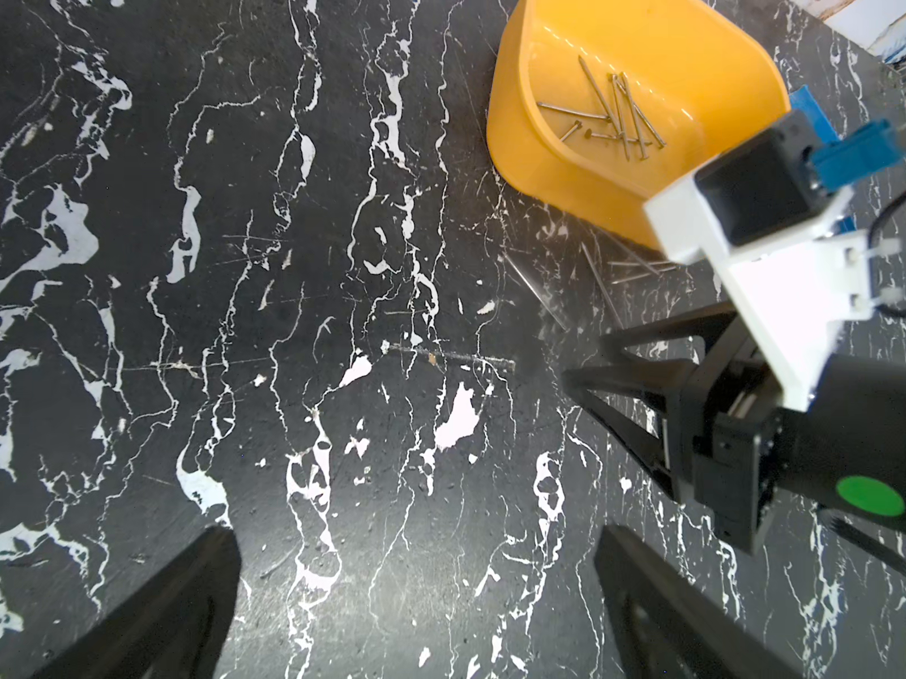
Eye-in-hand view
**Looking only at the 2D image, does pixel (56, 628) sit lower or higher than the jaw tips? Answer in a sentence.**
In the 2D image, pixel (56, 628) appears lower than the jaw tips.

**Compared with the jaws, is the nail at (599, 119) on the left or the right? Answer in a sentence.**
To bring the tool in line with the nail at (599, 119), nudge it right.

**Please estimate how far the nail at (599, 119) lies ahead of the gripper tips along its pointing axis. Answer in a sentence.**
In the pointing direction, the distance still to close between the jaws and the nail at (599, 119) is 287 millimeters.

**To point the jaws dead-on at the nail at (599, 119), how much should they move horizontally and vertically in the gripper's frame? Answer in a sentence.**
In the gripper's frame, pointing the fingers straight at the nail at (599, 119) calls for a shift of 148 millimeters right and 93 millimeters up.

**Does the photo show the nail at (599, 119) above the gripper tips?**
Yes.

